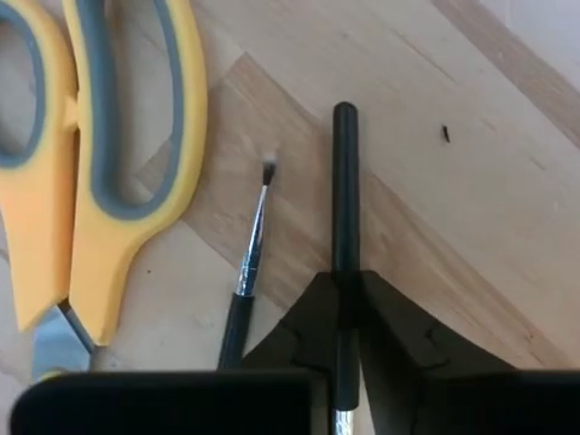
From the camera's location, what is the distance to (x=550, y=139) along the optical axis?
0.094 meters

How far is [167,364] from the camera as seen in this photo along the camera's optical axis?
0.108 meters

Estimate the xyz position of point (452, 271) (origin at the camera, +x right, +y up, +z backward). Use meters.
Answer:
(0.043, -0.014, -0.099)

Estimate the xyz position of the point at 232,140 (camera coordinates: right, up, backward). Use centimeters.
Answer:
(-1.4, 1.9, -10.0)

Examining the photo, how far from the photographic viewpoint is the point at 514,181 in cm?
9.6

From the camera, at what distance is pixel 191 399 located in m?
0.035

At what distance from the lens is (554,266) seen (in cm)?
9.7

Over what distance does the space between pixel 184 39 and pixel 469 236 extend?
0.276 ft

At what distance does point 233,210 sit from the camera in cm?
10.2

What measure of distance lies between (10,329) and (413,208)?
0.373ft

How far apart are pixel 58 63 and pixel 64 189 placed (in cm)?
2.9

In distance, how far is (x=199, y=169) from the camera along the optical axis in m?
0.098

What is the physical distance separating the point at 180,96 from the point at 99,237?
39 mm

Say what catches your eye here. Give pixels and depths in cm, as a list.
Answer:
- thin black paintbrush (346, 192): 9.5 cm

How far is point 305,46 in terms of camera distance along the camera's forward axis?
97mm
